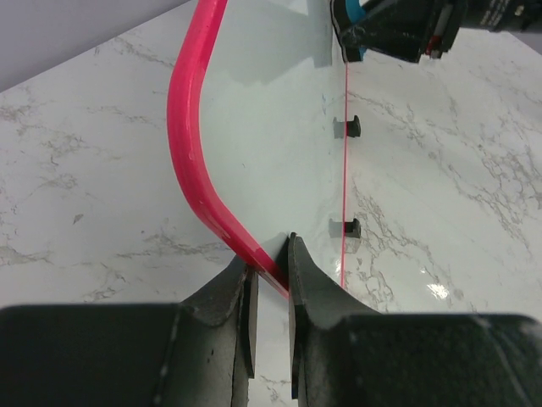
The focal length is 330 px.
Input: Which is farther out, the surface at [63, 134] or the surface at [489, 261]? Answer in a sentence.
Output: It's the surface at [489, 261].
Input: the surface at [166, 283] or the surface at [137, 17] nearer to camera
Answer in a sentence.
Output: The nearer one is the surface at [166, 283].
Input: How far is the surface at [1, 225] from where the picture was taken? Answer in a sentence.
Output: I'd say 30.3 centimeters.
Input: Can you tell if the surface at [138, 272] is more than 50 centimeters away from the camera? Return a boolean.
Output: false
Input: What is the depth value of the surface at [8, 84]? Tell me briefly.
Output: Roughly 36.8 centimeters from the viewpoint.
Input: Estimate the true distance between the surface at [166, 283] and the surface at [138, 272]. Answer in a sentence.
Output: The distance is about 2.8 centimeters.
Input: how far is it the surface at [1, 225] to the surface at [137, 17]
Answer in a sentence.
Output: My estimate is 31.5 centimeters.
